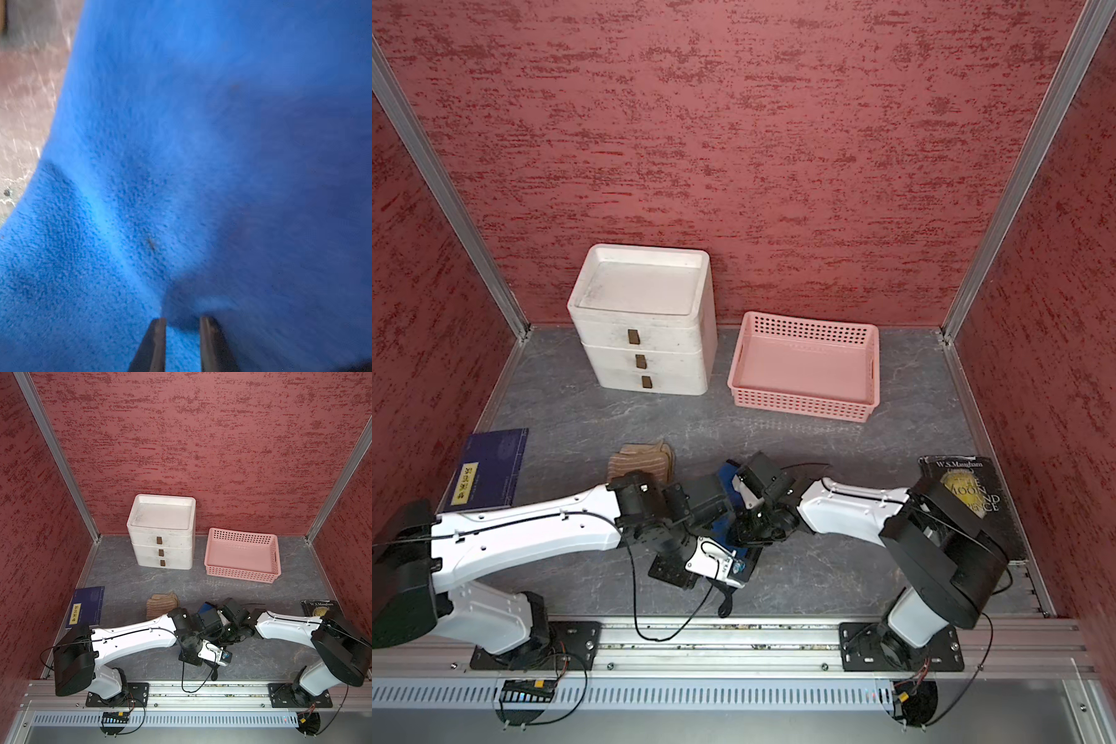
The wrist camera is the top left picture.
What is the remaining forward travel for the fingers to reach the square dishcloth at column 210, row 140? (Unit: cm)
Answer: 1.1 cm.
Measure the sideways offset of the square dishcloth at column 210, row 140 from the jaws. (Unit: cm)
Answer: Right: 0.9 cm.
